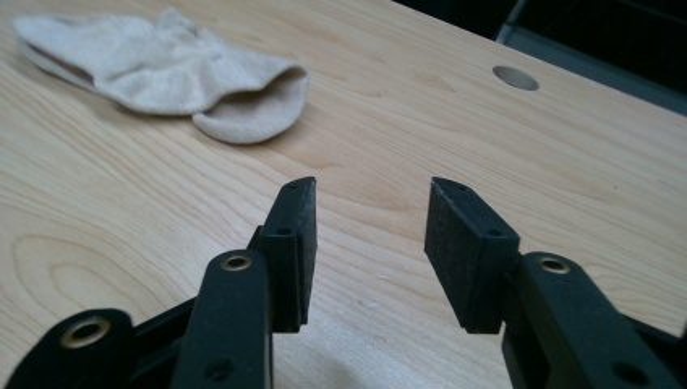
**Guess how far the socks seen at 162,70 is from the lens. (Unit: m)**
0.214

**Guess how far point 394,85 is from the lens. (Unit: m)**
0.293

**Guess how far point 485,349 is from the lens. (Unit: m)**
0.145

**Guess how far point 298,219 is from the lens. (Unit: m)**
0.078

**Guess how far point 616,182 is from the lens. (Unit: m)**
0.255

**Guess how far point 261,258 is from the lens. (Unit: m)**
0.069

